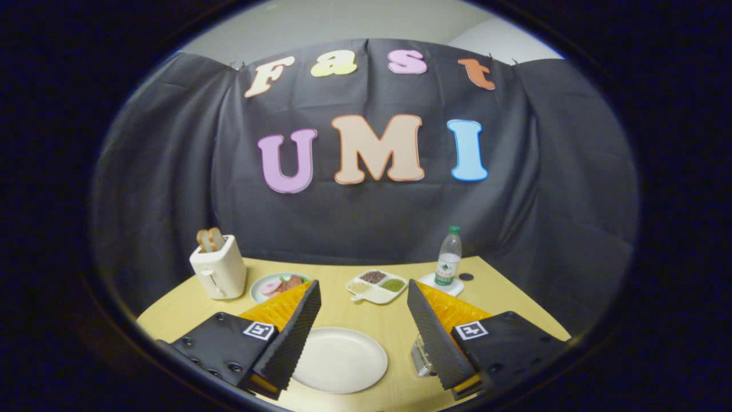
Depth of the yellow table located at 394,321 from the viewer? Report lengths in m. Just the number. 0.372
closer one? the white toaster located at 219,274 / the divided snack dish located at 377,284 white toaster
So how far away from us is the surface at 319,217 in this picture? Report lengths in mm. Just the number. 750
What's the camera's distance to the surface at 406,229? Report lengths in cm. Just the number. 75.0
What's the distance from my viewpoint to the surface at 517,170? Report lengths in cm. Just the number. 66.7
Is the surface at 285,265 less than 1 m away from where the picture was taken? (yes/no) yes
